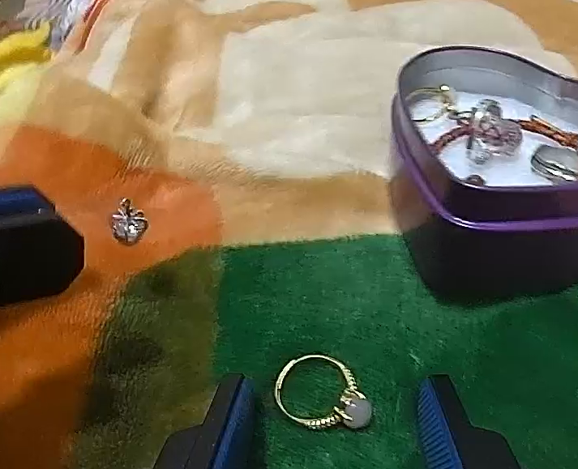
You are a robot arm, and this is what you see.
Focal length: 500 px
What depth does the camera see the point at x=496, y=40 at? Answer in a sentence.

From the lens, the point at x=496, y=40 is about 22.6 cm away.

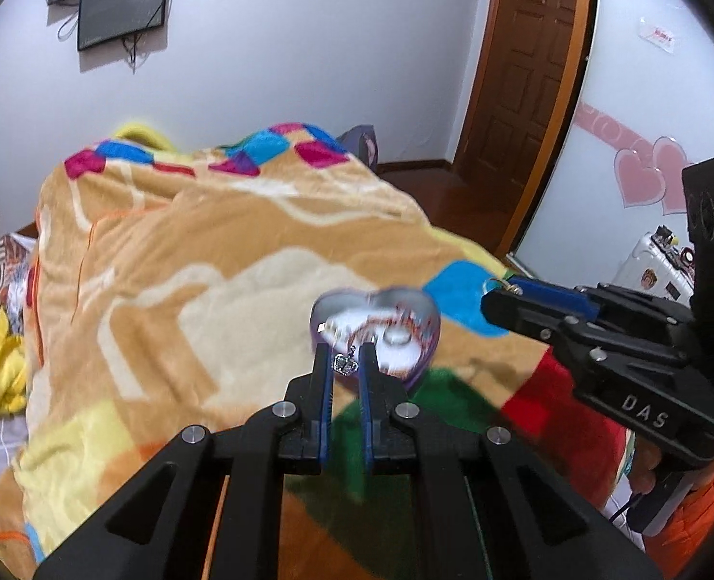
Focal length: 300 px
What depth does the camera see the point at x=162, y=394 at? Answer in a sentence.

From the lens, the point at x=162, y=394 is about 16.8 cm away.

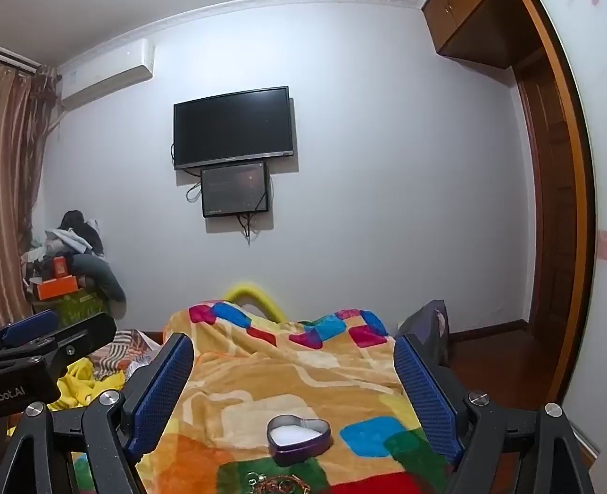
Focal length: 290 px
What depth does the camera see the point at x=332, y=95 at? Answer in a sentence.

From the lens, the point at x=332, y=95 is about 162.5 cm away.

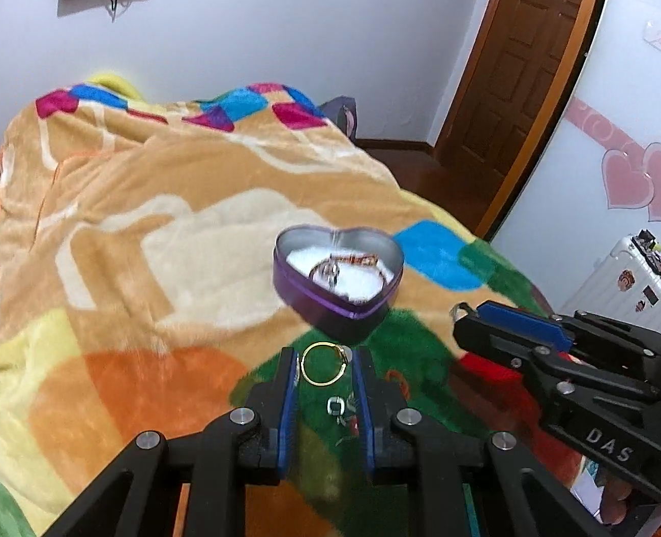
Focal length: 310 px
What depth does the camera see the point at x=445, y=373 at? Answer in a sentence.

From the lens, the point at x=445, y=373 is about 20.2 cm away.

